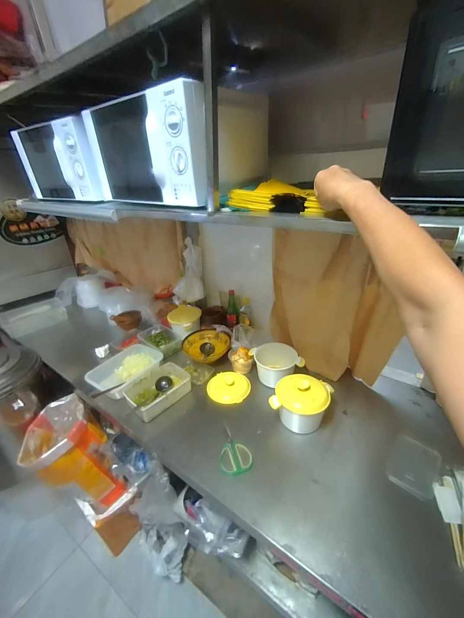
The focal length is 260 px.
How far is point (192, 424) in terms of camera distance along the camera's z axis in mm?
988

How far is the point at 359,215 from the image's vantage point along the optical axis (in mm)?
344

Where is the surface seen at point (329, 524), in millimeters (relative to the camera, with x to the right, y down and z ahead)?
(252, 555, 681)

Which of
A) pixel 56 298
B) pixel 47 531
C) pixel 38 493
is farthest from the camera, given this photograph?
pixel 56 298

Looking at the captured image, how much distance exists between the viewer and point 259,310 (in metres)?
1.454

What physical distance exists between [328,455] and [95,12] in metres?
2.752

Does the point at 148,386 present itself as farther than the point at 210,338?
No

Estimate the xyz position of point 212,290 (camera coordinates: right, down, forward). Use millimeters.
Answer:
(-115, -109, 1574)

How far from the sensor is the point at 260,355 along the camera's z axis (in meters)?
1.217

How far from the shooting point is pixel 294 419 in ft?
3.054

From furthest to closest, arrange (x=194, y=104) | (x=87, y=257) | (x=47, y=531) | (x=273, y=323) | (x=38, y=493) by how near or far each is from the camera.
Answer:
(x=87, y=257) → (x=38, y=493) → (x=47, y=531) → (x=273, y=323) → (x=194, y=104)

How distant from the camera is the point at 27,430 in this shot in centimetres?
122.8

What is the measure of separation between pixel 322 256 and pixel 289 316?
0.313 meters

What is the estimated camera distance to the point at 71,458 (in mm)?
1140

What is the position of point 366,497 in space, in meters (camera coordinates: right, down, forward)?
(0.380, 0.535, 0.748)

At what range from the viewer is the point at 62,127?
0.912 metres

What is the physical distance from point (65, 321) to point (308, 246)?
5.346ft

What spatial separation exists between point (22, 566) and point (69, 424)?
82.4 cm

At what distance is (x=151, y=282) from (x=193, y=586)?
5.557ft

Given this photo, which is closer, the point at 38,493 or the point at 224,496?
the point at 224,496

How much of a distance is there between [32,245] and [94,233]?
19.29 inches

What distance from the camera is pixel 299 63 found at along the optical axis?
1015 millimetres

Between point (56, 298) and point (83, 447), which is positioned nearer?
point (83, 447)
